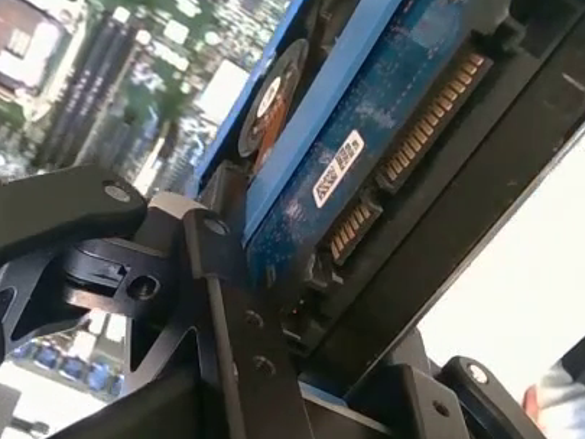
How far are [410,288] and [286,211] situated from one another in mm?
33

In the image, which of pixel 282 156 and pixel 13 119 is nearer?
pixel 282 156

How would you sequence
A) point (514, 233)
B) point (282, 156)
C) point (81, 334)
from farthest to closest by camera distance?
point (514, 233)
point (81, 334)
point (282, 156)

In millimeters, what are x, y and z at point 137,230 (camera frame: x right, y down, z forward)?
(-29, 2, 105)

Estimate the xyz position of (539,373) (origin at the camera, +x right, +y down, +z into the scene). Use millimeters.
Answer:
(274, 172, 637)

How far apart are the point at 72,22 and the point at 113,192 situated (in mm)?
363

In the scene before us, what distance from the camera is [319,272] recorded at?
0.104 metres

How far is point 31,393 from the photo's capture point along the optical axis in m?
0.589

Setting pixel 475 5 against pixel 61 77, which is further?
pixel 61 77

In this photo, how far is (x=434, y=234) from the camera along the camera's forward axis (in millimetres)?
96

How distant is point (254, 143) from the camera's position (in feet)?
0.531

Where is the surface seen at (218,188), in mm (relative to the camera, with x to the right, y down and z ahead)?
(-19, -8, 147)

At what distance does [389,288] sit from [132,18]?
1.237ft

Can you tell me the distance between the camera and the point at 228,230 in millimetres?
114

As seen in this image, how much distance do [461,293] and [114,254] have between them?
0.524 m

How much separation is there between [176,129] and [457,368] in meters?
0.375

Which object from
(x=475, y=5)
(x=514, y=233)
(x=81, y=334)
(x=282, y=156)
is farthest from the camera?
(x=514, y=233)

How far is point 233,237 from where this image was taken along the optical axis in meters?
0.113

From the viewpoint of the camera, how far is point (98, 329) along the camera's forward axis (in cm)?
43.6

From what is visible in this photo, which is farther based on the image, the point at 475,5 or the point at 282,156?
the point at 282,156

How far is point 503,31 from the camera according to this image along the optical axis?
8.7 cm

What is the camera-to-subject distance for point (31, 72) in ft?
1.393
